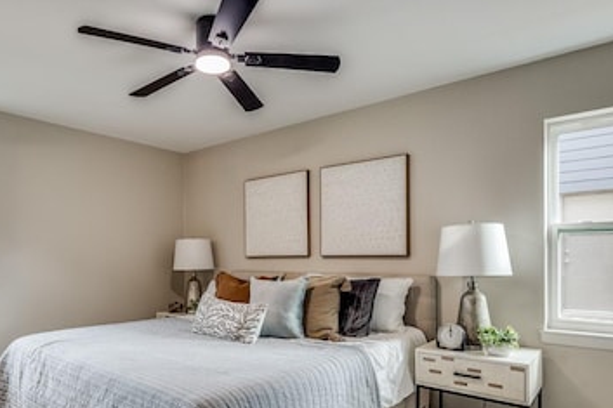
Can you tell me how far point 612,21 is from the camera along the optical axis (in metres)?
2.61

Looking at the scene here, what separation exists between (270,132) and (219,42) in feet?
7.05

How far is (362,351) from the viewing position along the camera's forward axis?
8.11 feet

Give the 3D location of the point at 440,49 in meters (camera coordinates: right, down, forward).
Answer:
(0.76, -0.88, 2.83)

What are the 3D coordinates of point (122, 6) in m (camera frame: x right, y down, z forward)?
(-0.90, -0.93, 2.15)

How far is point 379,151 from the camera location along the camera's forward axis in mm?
3612

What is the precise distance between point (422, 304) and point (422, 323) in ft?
0.45

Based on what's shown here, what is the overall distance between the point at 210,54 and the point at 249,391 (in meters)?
1.53

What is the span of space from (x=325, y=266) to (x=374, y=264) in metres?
0.45

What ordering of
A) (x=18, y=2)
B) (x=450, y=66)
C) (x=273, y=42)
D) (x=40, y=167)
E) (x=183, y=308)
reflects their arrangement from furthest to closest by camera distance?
(x=183, y=308) > (x=40, y=167) > (x=450, y=66) > (x=273, y=42) > (x=18, y=2)

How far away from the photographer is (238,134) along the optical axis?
14.3ft

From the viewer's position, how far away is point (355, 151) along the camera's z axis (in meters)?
3.73

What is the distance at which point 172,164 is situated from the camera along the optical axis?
4874mm

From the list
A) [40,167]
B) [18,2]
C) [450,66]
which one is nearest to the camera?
[18,2]

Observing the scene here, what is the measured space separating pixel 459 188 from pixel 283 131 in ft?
5.52

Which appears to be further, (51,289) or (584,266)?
(51,289)

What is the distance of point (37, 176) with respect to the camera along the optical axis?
3615 mm

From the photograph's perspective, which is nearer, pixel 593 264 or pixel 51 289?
pixel 593 264

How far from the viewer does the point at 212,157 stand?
15.5 ft

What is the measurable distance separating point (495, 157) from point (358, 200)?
1018 millimetres

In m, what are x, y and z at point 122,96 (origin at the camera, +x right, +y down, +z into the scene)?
(-1.39, -0.78, 3.28)

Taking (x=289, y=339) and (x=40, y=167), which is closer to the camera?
(x=289, y=339)

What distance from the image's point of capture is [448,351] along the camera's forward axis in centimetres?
269
